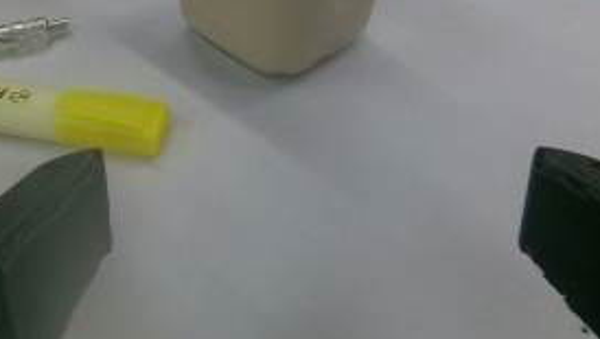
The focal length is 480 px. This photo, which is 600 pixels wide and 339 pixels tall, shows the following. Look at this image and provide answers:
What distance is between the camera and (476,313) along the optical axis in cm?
15.9

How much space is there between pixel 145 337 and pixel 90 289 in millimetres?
24

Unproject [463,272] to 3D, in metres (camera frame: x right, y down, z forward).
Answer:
(0.055, 0.035, 0.168)

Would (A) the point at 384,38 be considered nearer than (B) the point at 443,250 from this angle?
No

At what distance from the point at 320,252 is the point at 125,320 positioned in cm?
6.6

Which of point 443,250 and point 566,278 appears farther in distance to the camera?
point 443,250

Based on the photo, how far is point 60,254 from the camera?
0.242 ft

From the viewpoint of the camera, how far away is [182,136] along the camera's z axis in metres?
0.194

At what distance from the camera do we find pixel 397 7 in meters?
0.282

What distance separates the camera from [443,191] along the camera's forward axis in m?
0.191

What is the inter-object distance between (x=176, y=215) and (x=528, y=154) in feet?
0.495

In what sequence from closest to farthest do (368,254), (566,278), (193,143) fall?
(566,278) < (368,254) < (193,143)

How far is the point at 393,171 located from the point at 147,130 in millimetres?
98

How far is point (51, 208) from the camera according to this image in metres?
0.072

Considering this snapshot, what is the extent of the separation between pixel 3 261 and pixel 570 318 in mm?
166

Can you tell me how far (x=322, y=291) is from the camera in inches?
6.17

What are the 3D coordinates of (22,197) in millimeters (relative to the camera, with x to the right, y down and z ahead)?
(-44, 5, 74)

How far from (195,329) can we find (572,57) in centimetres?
24.6

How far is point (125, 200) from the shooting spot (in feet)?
0.557

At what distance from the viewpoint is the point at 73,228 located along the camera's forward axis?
78mm

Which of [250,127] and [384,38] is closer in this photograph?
[250,127]

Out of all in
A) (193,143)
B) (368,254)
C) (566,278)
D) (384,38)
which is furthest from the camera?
(384,38)

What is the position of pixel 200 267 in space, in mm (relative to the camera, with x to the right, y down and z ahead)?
(-33, 32, 157)
